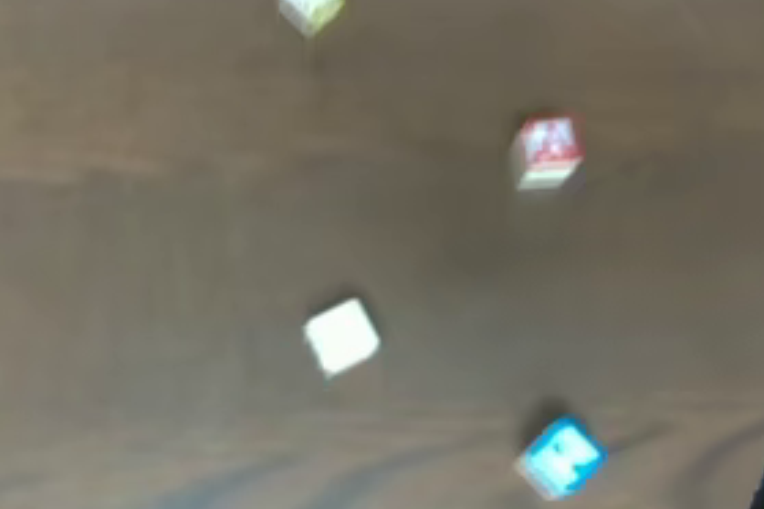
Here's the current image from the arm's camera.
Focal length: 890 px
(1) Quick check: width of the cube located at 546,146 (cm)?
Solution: About 4.2 centimetres across.
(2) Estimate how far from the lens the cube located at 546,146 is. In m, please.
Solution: That's 0.548 metres.
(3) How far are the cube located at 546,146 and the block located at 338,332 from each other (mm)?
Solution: approx 173 millimetres
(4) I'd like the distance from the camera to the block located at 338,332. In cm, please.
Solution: Around 50.5 centimetres.
